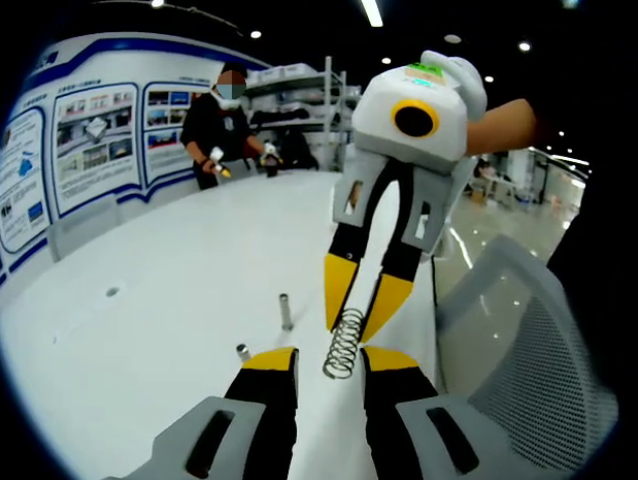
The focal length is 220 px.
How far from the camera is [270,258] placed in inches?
18.13

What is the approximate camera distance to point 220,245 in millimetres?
517

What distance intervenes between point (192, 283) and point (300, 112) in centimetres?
229.1

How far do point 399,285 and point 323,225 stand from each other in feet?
1.702

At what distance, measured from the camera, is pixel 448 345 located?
25.1cm

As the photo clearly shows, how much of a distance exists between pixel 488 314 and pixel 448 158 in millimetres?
231

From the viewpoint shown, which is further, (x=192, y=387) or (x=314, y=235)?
(x=314, y=235)

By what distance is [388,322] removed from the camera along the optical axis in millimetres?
294

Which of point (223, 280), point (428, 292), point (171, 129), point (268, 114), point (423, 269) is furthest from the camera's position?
point (268, 114)

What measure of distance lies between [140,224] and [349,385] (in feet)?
3.037

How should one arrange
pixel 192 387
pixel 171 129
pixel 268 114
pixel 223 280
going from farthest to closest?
pixel 268 114 > pixel 171 129 > pixel 223 280 > pixel 192 387

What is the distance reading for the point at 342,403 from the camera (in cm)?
18.4

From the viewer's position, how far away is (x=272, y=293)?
0.356m

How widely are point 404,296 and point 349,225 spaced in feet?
0.185

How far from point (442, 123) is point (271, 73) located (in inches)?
112.95

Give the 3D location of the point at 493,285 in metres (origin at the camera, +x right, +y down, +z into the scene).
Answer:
(0.237, 0.060, 0.224)

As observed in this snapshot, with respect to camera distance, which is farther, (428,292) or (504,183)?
(504,183)

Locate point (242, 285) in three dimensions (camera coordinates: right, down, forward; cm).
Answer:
(-13.8, 8.1, 37.3)

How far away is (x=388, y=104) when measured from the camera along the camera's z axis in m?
0.100

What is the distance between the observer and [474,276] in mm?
258

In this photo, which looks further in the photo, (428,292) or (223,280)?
(223,280)

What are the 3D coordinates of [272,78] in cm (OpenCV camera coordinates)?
(-57.6, -196.0, 209.4)

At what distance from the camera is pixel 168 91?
1481 millimetres
